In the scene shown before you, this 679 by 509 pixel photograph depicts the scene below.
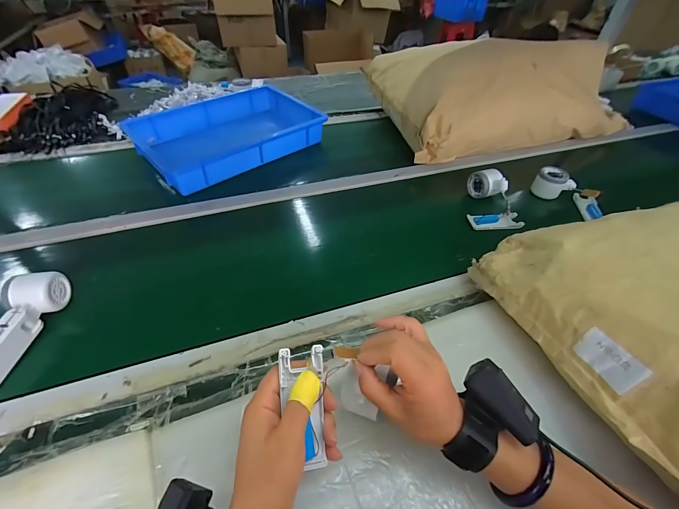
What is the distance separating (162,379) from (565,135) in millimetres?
1049

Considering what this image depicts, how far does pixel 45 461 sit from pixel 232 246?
1.887 feet

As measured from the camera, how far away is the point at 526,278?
0.401 m

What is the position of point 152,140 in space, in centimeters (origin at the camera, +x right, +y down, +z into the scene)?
(-47.3, -28.8, 78.5)

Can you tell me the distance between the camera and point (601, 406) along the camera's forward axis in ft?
1.075

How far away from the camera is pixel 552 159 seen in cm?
89.7

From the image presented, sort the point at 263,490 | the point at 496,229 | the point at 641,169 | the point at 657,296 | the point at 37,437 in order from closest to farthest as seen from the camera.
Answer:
1. the point at 263,490
2. the point at 657,296
3. the point at 37,437
4. the point at 496,229
5. the point at 641,169

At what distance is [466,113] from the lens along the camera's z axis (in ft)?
2.320

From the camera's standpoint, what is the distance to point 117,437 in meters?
0.338

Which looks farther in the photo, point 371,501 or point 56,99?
point 56,99

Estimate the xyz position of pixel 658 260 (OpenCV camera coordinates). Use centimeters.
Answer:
(33.8, 0.7, 32.8)

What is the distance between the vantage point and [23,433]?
344mm

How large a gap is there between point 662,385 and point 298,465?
1.119 feet

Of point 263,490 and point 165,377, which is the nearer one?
point 263,490

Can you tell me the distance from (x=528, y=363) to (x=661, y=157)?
1.099 meters

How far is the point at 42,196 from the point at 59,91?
13.27 inches

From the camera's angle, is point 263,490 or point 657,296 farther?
point 657,296

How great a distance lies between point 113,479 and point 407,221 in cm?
70.0

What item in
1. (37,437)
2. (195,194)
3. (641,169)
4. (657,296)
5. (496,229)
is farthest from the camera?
(641,169)

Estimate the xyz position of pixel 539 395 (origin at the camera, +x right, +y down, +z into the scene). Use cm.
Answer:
(26.0, 18.3, 40.3)

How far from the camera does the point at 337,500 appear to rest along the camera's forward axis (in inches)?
12.44

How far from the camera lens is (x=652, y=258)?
13.13 inches

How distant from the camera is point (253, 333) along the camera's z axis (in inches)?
17.30
